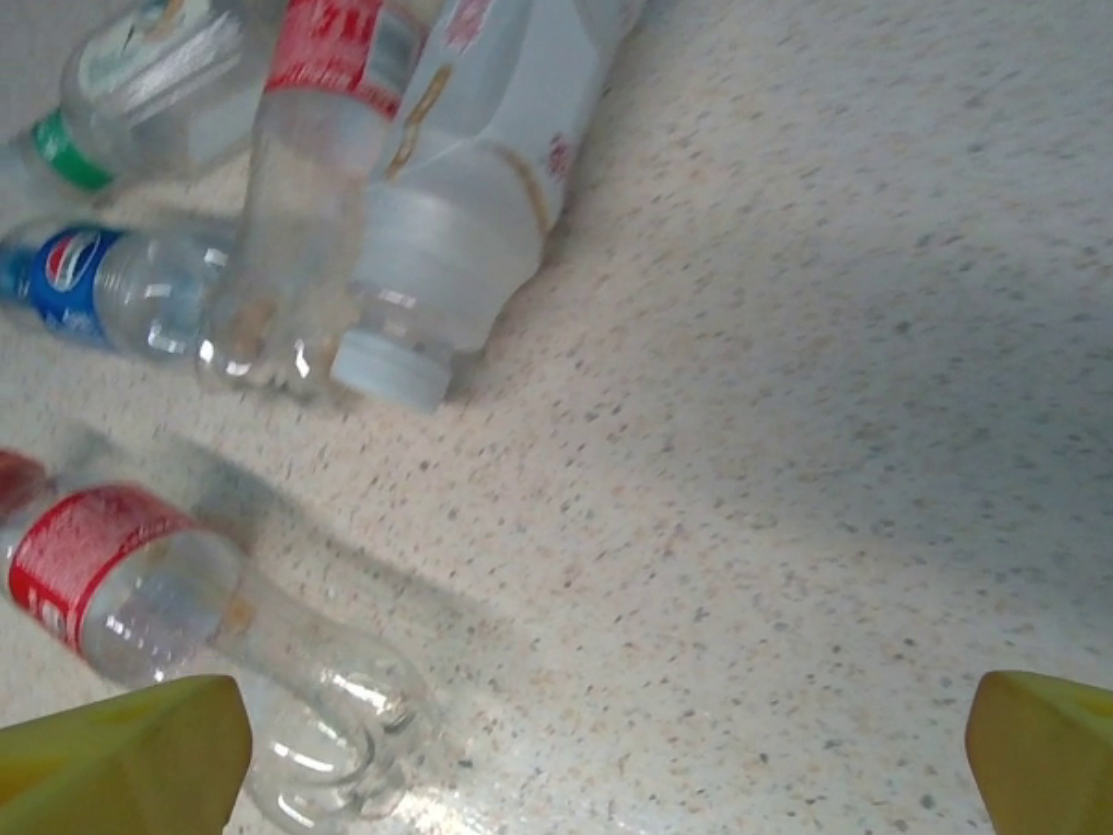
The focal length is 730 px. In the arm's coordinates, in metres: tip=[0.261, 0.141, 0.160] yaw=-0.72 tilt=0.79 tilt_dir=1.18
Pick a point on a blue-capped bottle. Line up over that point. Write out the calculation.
Blue-capped bottle: pixel (102, 286)
Where the gripper would land: (752, 674)
Offset right in the picture ~ -0.236 m
Offset up in the picture ~ 0.147 m
Picture right, in the arm's axes = (cos(yaw), sin(yaw)) = (cos(-0.72), sin(-0.72)) = (0.752, -0.659)
Picture up, in the arm's axes = (-sin(yaw), cos(yaw)) = (0.659, 0.752)
Move = offset right * picture right + offset up * picture up = -0.236 * (0.752, -0.659) + 0.147 * (0.659, 0.752) = (-0.081, 0.266) m
Target = tip + move = (0.261, 0.141) + (-0.081, 0.266) = (0.180, 0.407) m
Length of the move = sqrt((-0.081)**2 + 0.266**2) = 0.278 m
Lined up before the move (within 0.02 m)? 0.278 >= 0.02, so no
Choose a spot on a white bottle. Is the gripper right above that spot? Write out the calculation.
White bottle: pixel (511, 73)
Where the gripper would land: (752, 674)
Offset right in the picture ~ -0.058 m
Offset up in the picture ~ 0.192 m
Picture right, in the arm's axes = (cos(yaw), sin(yaw)) = (cos(-0.72), sin(-0.72)) = (0.752, -0.659)
Picture up, in the arm's axes = (-sin(yaw), cos(yaw)) = (0.659, 0.752)
Move = offset right * picture right + offset up * picture up = -0.058 * (0.752, -0.659) + 0.192 * (0.659, 0.752) = (0.083, 0.183) m
Target = tip + move = (0.261, 0.141) + (0.083, 0.183) = (0.344, 0.324) m
Length of the move = sqrt(0.083**2 + 0.183**2) = 0.201 m
Lined up (within 0.02 m)? 0.201 >= 0.02, so no
